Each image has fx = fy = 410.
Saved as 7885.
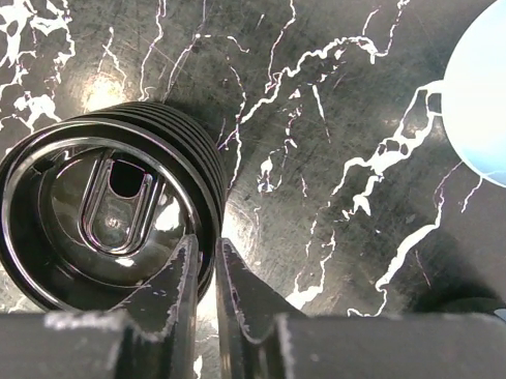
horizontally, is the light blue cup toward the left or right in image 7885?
Right

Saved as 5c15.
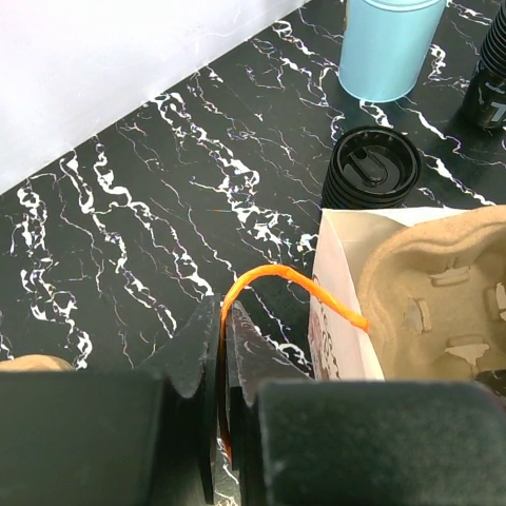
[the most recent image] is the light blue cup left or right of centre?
Right

